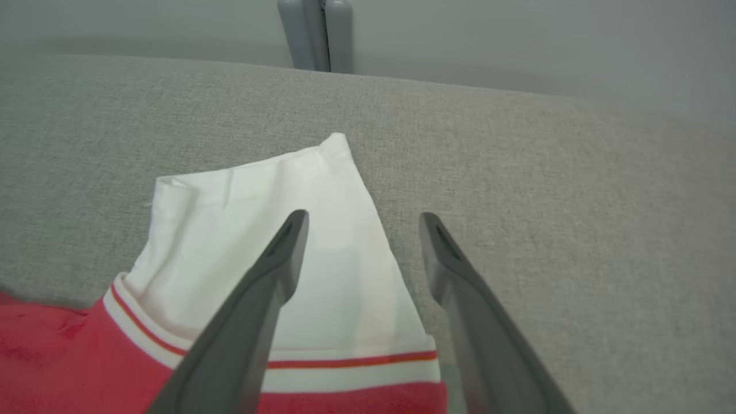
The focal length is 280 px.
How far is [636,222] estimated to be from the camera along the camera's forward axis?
161 mm

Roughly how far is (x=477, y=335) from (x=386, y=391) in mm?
80

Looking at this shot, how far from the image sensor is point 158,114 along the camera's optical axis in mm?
182

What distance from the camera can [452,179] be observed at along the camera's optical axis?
0.547ft

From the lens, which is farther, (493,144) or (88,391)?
(493,144)

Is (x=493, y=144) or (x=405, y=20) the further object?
(x=405, y=20)

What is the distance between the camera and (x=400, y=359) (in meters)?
0.13

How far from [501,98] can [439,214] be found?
0.11 meters

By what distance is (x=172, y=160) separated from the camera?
166 millimetres

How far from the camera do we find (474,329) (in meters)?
0.06

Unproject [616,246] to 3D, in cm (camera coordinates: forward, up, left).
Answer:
(15.5, -2.5, -14.4)

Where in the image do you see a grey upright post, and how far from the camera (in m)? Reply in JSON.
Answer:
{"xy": [313, 31], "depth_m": 0.445}

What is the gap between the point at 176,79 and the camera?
19.9 centimetres

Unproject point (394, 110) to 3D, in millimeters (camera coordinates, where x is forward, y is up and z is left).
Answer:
(191, 63, -20)

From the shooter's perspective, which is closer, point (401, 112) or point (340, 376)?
point (340, 376)

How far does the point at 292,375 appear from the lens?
124 mm

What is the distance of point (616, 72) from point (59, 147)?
0.67 meters

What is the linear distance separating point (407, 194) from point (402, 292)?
5.5cm
